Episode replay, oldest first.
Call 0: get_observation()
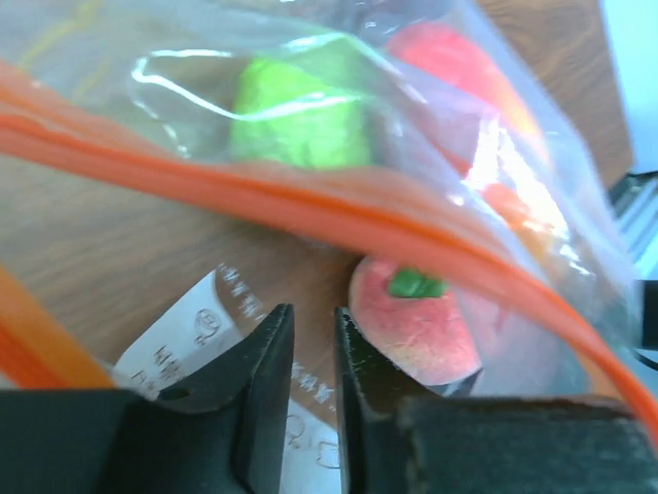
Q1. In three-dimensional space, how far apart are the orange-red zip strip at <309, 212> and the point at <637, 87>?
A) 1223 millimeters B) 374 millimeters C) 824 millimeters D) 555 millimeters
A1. D) 555 millimeters

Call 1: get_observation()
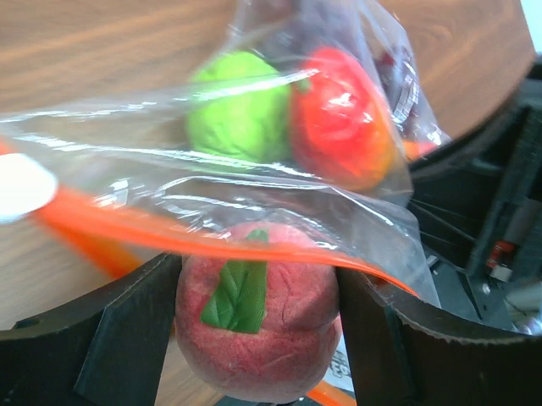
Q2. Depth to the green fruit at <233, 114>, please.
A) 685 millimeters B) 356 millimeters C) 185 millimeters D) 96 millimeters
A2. C) 185 millimeters

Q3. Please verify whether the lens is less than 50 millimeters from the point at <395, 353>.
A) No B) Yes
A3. A) No

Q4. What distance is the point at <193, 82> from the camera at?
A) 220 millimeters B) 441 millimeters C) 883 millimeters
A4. A) 220 millimeters

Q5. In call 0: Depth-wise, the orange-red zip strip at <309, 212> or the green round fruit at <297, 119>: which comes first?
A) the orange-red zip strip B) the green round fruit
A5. B) the green round fruit

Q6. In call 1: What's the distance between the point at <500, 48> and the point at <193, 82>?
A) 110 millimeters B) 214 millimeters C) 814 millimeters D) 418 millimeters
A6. D) 418 millimeters

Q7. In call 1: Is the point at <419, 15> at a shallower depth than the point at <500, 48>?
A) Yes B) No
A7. A) Yes

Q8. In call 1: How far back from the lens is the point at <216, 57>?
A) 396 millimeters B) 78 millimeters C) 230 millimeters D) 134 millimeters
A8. C) 230 millimeters

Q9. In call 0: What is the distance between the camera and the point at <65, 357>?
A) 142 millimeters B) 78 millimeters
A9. A) 142 millimeters

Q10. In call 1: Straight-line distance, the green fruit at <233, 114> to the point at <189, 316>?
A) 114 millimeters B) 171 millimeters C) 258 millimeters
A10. A) 114 millimeters

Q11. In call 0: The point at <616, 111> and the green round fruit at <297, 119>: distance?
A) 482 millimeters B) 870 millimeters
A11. A) 482 millimeters

